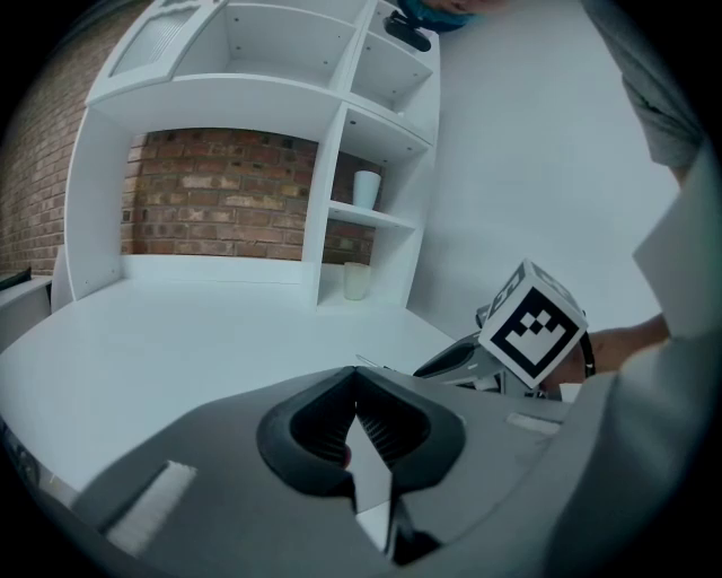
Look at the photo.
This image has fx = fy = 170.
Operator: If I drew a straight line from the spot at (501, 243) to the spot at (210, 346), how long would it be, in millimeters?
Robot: 888 mm
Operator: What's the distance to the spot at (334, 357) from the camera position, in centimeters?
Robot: 26 cm
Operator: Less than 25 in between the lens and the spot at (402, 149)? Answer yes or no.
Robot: Yes
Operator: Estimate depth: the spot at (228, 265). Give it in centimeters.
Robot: 48 cm
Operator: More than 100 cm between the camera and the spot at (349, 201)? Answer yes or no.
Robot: No
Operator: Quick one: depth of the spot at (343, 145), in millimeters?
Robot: 463 mm
